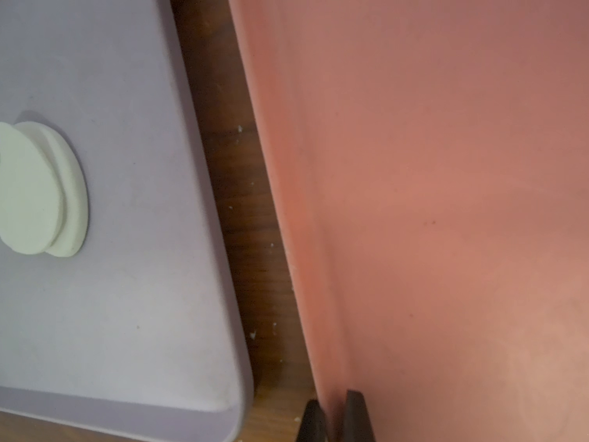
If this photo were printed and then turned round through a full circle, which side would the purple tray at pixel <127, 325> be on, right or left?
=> left
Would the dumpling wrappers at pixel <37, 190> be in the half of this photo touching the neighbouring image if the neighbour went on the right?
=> no
